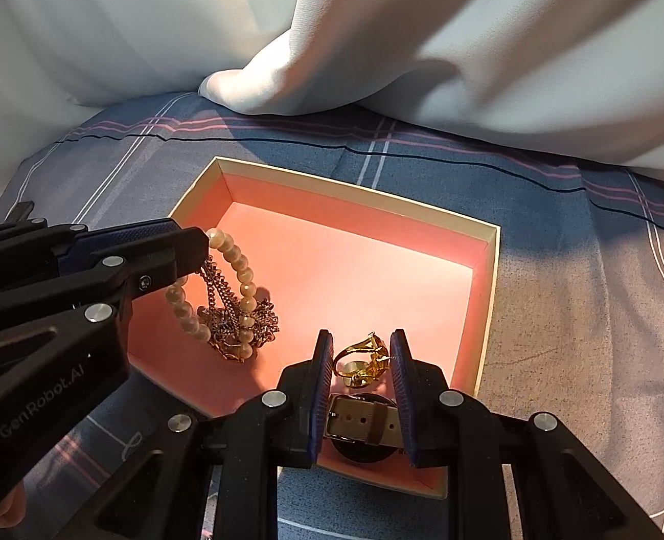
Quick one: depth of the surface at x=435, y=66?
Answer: ~161 mm
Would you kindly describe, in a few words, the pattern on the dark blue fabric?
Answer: Thin crossing pink and white lines
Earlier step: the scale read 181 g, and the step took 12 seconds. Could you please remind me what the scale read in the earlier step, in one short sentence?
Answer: The scale read 181 g.
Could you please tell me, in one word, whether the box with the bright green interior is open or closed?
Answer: The interior is actually pink, not green; open.
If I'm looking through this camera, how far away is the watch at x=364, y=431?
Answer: ~110 mm
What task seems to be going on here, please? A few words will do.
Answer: Handling jewellery in a box
